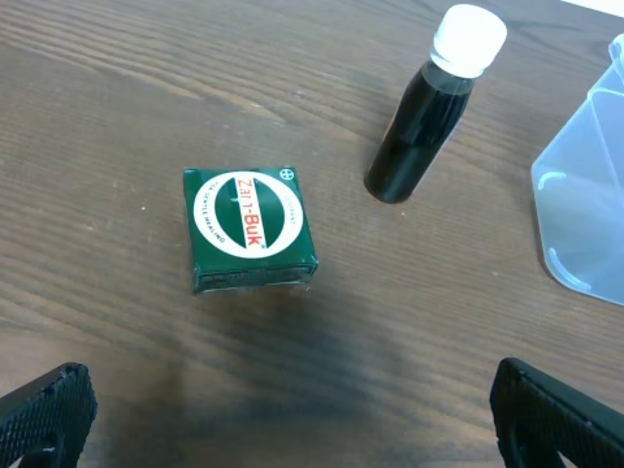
**Question:** If the gripper swept sideways toward the white cap at [471, 33], which of its sides, right or left, would the gripper reach last, as seen from the camera?
**Answer:** Right

**Question:** Splitting the image down the middle and listing items per half, on which half's list, right or left, does the white cap at [471, 33] not appear?
**Answer:** Left

